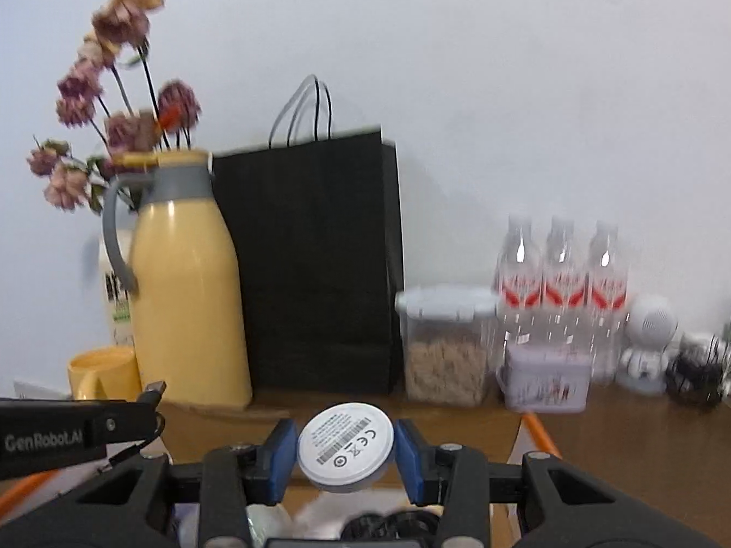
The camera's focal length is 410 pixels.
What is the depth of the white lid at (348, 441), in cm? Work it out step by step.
Actual size ~ 3.5 cm
Opposite edges: (300, 466), (390, 421)
Apparent size = sqrt((390 - 300)**2 + (466 - 421)**2) = 101 px
Depth = focal length * actual size / apparent size = 410 * 3.5 / 101 = 14.2 cm
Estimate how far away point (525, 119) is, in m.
0.465
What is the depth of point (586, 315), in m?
0.461
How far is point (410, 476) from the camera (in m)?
0.103
